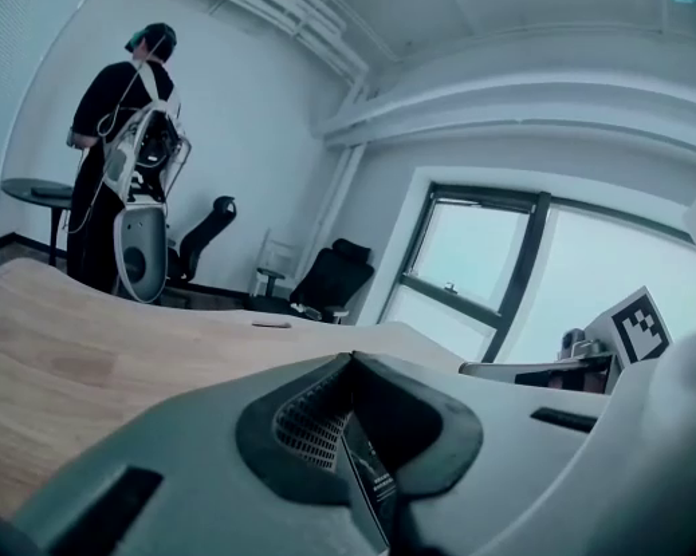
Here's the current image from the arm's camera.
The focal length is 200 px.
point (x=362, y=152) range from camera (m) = 1.75
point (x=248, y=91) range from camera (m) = 1.31
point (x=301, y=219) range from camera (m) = 2.15
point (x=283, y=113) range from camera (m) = 1.59
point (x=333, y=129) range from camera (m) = 1.63
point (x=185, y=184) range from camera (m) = 1.35
